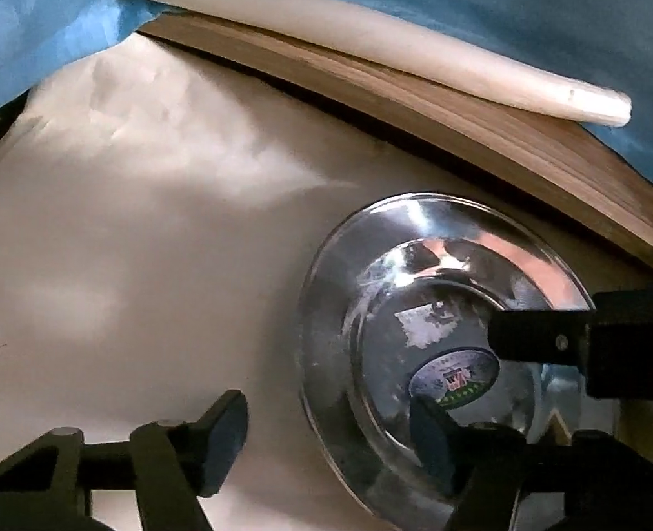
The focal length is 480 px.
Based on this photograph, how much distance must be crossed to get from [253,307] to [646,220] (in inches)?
7.74

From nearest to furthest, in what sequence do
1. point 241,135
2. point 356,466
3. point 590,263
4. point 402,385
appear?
point 356,466
point 402,385
point 241,135
point 590,263

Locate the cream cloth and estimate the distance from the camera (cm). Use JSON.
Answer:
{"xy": [98, 265], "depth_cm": 18.1}

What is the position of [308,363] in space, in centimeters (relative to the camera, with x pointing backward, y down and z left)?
(-16.5, 3.4, 0.6)

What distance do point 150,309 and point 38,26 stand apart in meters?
0.12

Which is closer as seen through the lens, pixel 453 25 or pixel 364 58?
pixel 364 58

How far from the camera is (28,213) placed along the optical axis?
0.17 m

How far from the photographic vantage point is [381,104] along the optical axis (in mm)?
190

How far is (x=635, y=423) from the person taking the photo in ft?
0.64

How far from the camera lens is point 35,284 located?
16.3 cm

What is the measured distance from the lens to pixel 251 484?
0.16m

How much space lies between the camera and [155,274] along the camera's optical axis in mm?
189

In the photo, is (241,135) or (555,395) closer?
(555,395)

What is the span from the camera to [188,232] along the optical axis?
0.20 meters

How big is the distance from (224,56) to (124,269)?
0.321 ft

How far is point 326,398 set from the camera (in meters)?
0.16

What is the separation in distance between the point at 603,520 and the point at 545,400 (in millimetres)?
155

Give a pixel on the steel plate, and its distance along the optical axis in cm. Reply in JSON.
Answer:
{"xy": [426, 354], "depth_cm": 20.8}

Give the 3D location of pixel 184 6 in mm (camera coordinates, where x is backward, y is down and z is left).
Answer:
(-169, -105, 57)
